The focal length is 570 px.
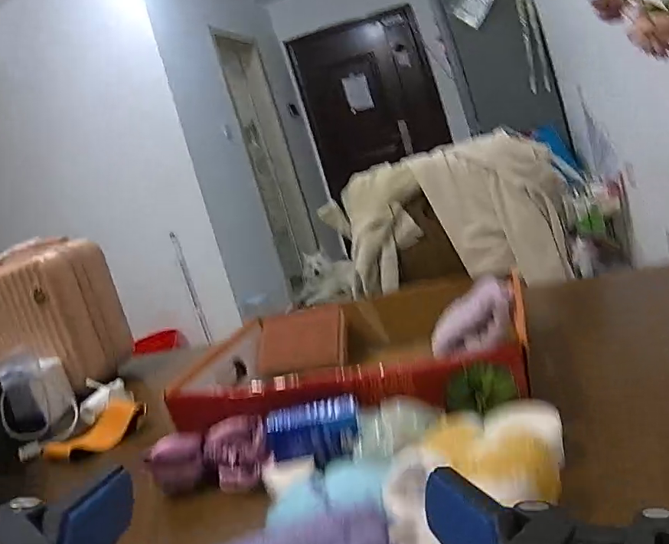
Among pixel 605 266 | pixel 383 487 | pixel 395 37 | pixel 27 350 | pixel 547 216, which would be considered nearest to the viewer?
pixel 383 487

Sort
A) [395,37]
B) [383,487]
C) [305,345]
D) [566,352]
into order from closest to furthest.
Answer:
[383,487], [566,352], [305,345], [395,37]

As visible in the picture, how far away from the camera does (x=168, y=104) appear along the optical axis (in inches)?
116.23

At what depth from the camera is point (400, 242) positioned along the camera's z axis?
1326 mm

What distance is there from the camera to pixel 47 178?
10.639 feet

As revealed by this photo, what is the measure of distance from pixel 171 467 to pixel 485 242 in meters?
0.960

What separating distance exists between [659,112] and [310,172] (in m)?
3.779

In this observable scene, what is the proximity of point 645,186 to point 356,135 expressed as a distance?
3.540 metres

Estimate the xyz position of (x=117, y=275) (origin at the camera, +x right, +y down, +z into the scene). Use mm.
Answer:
(-1314, 2, 3291)

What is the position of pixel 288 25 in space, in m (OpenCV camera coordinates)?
(-0.369, -2.242, 4.813)

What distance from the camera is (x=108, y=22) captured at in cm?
289.9

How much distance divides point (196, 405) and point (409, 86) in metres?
4.648

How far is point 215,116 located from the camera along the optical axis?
3421 mm

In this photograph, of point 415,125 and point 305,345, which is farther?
point 415,125

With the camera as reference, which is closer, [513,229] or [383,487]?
[383,487]

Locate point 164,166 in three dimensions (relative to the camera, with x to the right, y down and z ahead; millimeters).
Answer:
(-932, -603, 3050)

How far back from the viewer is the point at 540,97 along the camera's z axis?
2917 mm

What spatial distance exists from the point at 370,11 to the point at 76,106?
2.721 meters

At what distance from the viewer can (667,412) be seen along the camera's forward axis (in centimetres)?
37.5

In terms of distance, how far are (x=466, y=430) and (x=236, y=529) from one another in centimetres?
18.5

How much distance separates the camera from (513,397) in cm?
41.9

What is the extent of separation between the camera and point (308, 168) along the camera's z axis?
4.867 metres

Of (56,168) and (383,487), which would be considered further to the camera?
(56,168)
